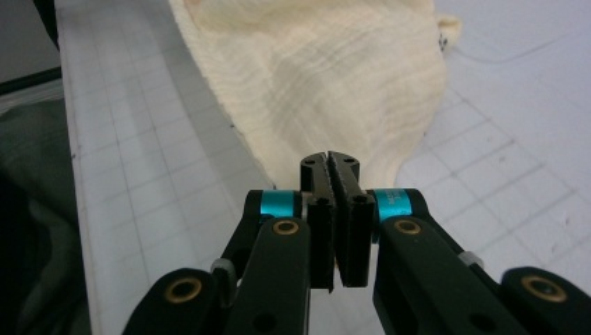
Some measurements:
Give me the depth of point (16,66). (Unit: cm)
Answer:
124.1cm
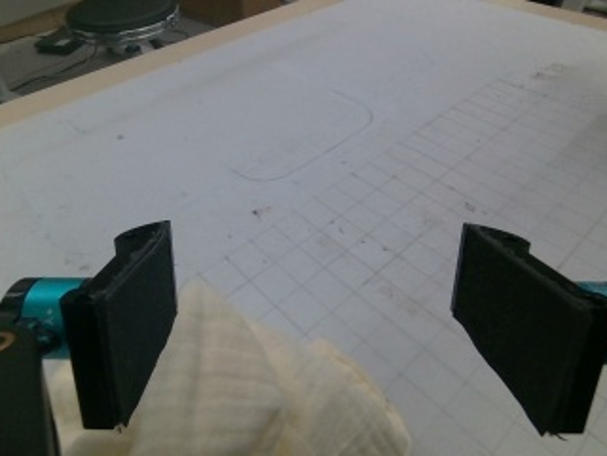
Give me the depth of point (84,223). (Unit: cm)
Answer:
27.2cm
